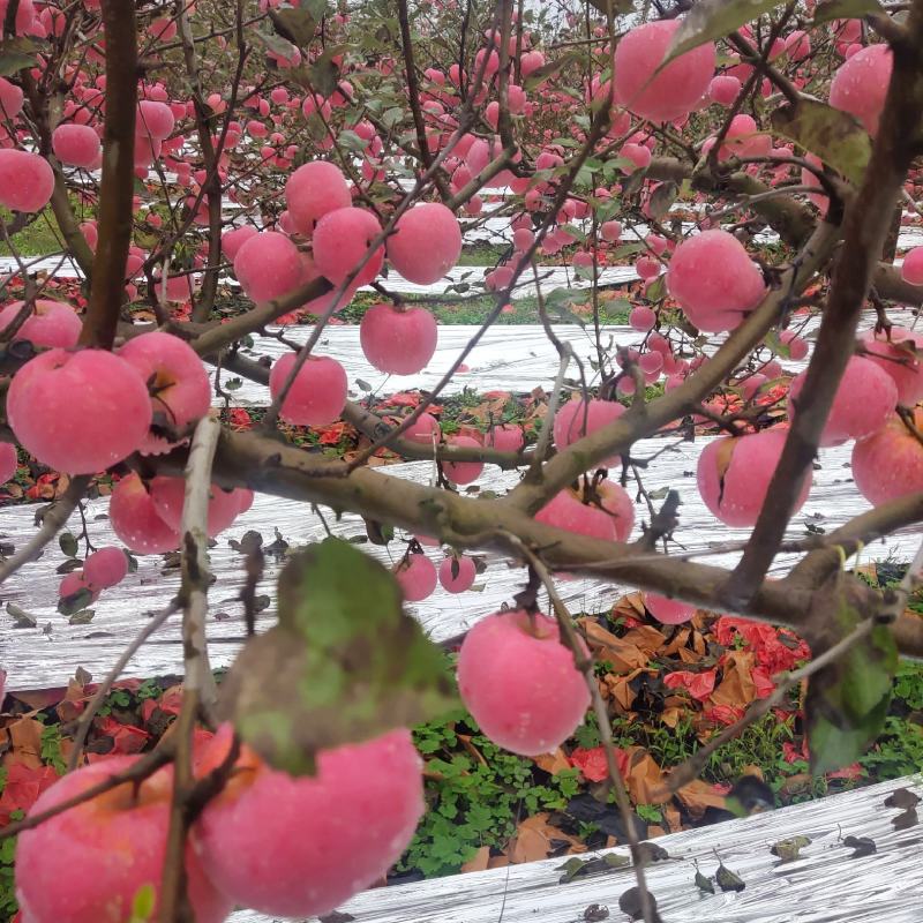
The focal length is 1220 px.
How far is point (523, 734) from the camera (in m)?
0.704
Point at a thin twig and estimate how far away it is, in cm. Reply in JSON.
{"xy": [111, 681], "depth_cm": 60.4}
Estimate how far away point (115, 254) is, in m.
0.748
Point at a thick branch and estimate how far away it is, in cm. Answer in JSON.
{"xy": [681, 395], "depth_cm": 85.8}
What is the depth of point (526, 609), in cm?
71.5
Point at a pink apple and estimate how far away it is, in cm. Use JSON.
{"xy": [79, 410], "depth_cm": 69.8}
